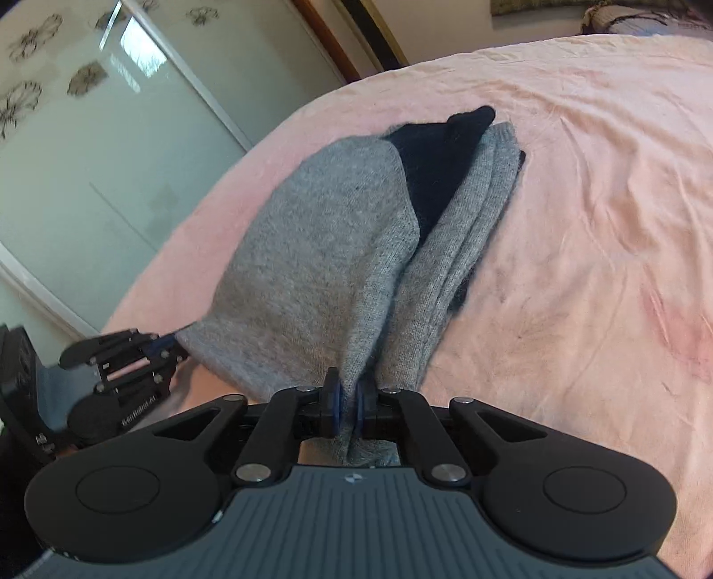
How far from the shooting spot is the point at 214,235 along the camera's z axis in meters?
0.428

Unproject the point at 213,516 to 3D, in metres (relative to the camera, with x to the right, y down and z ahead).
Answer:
(-0.023, 0.036, 0.042)

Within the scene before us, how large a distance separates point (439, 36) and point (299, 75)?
1.978 feet

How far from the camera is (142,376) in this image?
0.202m

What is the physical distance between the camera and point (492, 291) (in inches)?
6.22

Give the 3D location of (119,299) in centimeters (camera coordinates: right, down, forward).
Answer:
(-61.3, -0.3, 71.7)

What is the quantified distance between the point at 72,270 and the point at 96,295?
0.094 metres

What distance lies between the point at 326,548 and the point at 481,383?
11.3cm

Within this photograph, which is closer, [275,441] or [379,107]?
[275,441]

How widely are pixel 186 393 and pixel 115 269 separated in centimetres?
69.1

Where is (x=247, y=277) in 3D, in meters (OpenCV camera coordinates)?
(-0.069, -0.015, 0.209)

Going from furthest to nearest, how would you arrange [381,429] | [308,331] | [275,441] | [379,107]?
[379,107] > [308,331] > [381,429] > [275,441]

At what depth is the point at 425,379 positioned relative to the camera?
5.53 inches

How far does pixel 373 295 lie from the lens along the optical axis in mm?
148

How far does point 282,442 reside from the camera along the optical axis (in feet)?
0.219

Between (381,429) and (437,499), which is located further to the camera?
(381,429)

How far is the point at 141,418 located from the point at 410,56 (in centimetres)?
149.6

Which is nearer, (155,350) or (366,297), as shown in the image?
(366,297)

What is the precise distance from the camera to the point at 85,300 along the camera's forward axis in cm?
64.4

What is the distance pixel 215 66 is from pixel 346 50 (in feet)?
2.271

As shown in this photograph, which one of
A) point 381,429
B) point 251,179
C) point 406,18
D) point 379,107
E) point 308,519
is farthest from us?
point 406,18

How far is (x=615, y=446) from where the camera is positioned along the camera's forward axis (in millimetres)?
85

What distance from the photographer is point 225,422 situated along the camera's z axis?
0.242ft
